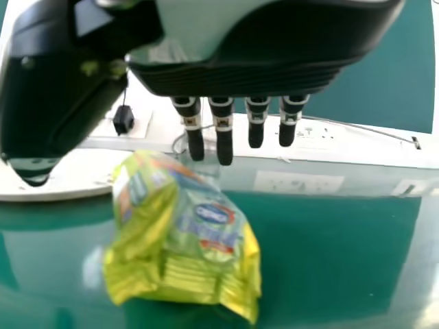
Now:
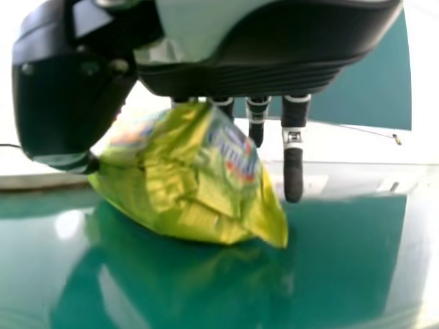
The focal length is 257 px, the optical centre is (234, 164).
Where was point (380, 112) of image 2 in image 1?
[401, 114]
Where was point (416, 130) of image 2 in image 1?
[436, 133]
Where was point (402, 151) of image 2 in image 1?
[423, 156]
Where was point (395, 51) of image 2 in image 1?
[419, 51]
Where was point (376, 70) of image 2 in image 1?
[399, 70]
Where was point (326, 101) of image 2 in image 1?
[346, 100]
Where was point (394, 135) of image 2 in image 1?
[413, 138]
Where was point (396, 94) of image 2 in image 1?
[418, 96]
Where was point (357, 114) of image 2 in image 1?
[377, 114]
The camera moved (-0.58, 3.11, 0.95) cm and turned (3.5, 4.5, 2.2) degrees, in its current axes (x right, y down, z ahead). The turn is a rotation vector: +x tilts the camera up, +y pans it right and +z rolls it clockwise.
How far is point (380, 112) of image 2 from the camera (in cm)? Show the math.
Match in image 1: (401, 114)
Lens distortion: too large to triangulate
Depth ≈ 67.7 cm
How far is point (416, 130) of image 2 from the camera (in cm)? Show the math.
Match in image 1: (436, 133)
Lens distortion: too large to triangulate
Depth ≈ 69.9 cm
